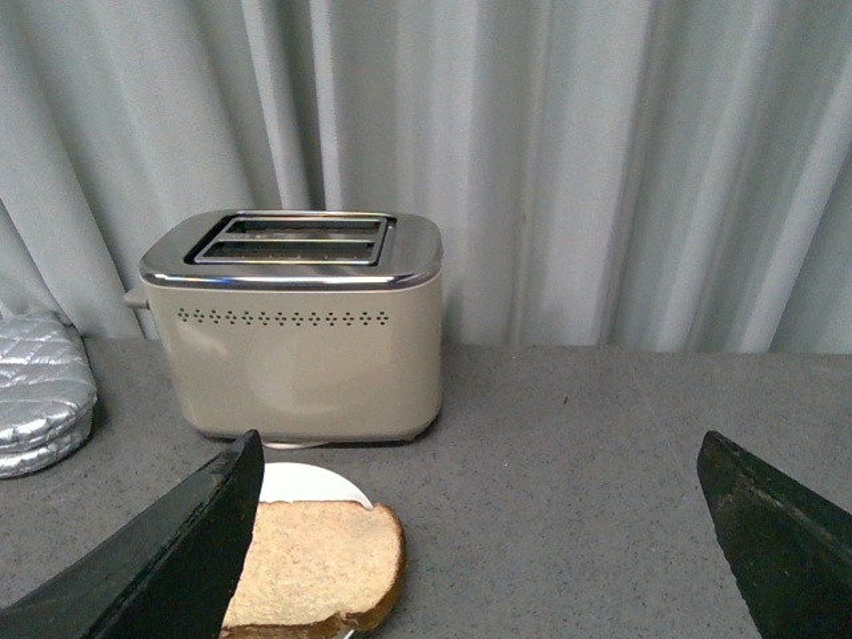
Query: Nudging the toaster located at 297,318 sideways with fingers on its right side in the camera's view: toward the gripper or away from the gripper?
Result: Away from the gripper
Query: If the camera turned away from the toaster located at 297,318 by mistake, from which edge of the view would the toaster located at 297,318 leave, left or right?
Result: Left
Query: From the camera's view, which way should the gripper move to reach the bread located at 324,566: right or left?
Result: Left
